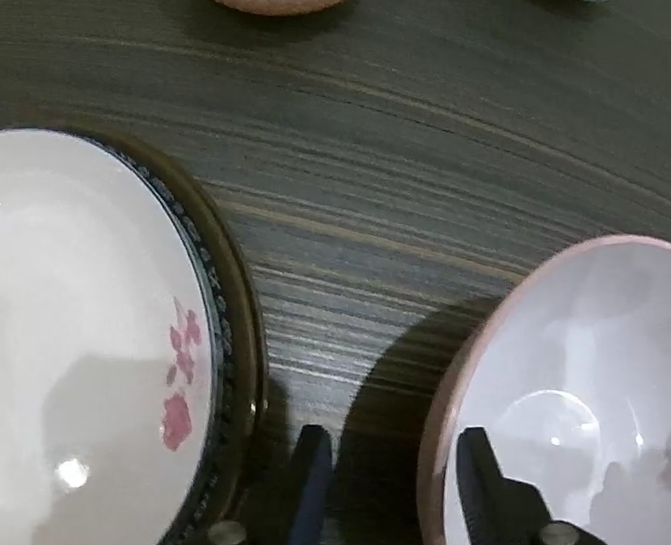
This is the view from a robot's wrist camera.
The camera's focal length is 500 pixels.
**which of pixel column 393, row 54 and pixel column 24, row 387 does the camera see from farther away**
pixel column 393, row 54

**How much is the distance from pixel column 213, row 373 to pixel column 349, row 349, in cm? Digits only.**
6.3

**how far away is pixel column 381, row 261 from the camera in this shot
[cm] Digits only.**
20.1

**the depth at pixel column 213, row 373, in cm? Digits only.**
14.3

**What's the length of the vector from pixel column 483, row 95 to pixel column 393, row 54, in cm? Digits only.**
4.9

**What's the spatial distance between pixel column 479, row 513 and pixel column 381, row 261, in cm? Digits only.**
12.7

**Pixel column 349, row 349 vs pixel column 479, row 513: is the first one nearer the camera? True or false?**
false

